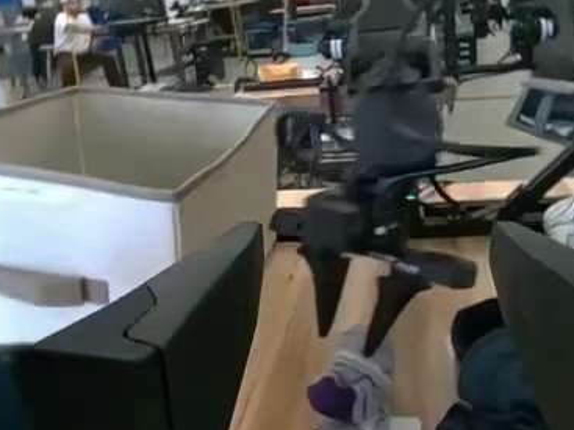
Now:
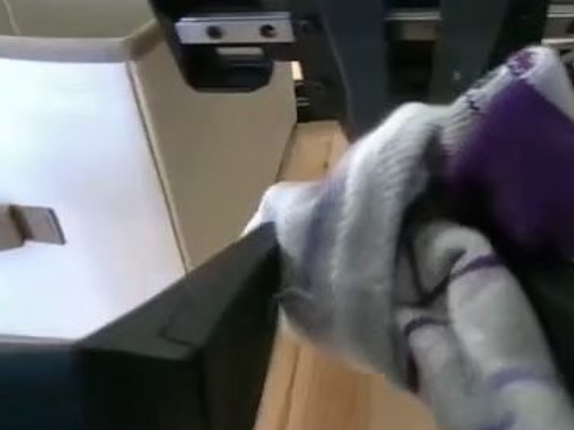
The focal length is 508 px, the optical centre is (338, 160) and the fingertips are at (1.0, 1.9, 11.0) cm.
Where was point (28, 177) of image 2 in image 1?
[98, 261]
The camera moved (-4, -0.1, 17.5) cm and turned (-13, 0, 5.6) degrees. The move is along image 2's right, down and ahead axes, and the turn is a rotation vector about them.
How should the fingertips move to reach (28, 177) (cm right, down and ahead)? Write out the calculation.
Same point in image 1: (98, 261)
Lens distortion: small
With the camera's turn undone = (98, 261) rotated by (13, 0, -5.6) degrees = (109, 167)
Disparity in x = 109 − 28 = 81 px
Pixels from centre = 109 − 338 = -229 px
Depth = (focal length × move right − pixels from centre × move ahead) ÷ disparity = (508 × (-4) − (-229) × 17.5) ÷ 81 = (-2032 − (-4007.5)) ÷ 81 = 1975.5 ÷ 81 = 24.4 cm
Right of the camera = (x − centre x) × depth ÷ focal length = (28 − 338) × 24.4 ÷ 508 = -14.9 cm
Down from the camera = (y − centre y) × depth ÷ focal length = (177 − 160) × 24.4 ÷ 508 = 0.8 cm
From the fingertips = (right, down, depth) − fingertips = (-14.9, 0.8, 24.4) − (1.0, 1.9, 11.0) = (-15.9, -1.1, 13.4) cm
Would closing now pinch that exact spot? no
